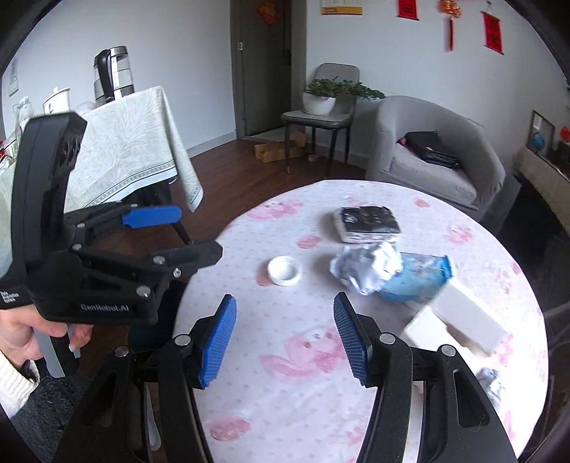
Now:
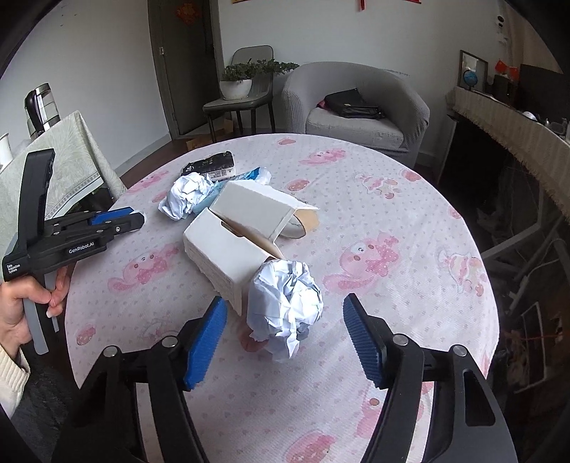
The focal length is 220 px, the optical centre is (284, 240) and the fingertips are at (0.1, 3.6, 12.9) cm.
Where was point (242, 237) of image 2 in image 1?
[465, 347]
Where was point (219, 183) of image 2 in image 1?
[404, 260]
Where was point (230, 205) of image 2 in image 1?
[455, 313]
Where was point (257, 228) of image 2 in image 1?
[480, 343]
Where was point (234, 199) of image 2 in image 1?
[459, 308]
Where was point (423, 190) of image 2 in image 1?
[522, 285]
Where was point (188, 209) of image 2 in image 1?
[380, 288]
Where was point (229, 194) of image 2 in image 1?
[452, 299]
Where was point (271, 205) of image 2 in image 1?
[491, 325]
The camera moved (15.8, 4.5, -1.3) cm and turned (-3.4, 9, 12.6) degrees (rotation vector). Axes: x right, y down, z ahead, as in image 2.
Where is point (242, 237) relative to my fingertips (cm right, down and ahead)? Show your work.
Same point in image 1: (465, 347)
Lens distortion: too large to triangulate
Estimated depth ≈ 14.3 cm
Right of the camera = (x - centre x) × depth / focal length = (242 - 284) × 14.3 / 220 = -2.7 cm
Down from the camera = (y - centre y) × depth / focal length = (237 - 240) × 14.3 / 220 = -0.2 cm
From the fingertips = (right, down, depth) - fingertips = (-2.7, -0.2, 14.3) - (0.1, 3.6, 12.9) = (-2.8, -3.8, 1.4) cm
Between the fingers? no
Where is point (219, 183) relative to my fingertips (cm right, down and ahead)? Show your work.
Same point in image 1: (404, 260)
Lens distortion: too large to triangulate
Estimated depth ≈ 22.1 cm
Right of the camera ≈ -6.9 cm
Down from the camera ≈ -6.0 cm
From the fingertips = (right, down, depth) - fingertips = (-6.9, -6.0, 22.1) - (0.1, 3.6, 12.9) = (-7.0, -9.6, 9.2) cm
Between the fingers? no
